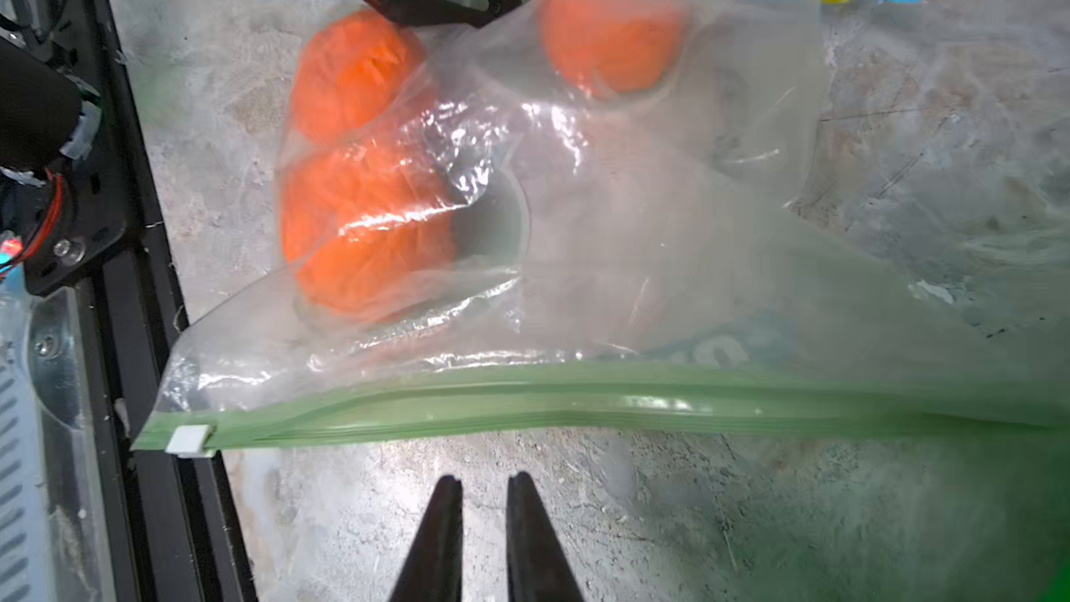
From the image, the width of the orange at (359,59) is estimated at 0.06 meters.
